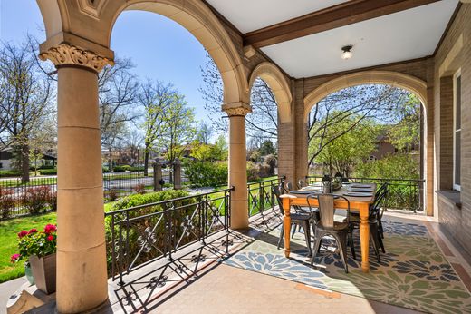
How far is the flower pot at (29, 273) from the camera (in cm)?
252.3
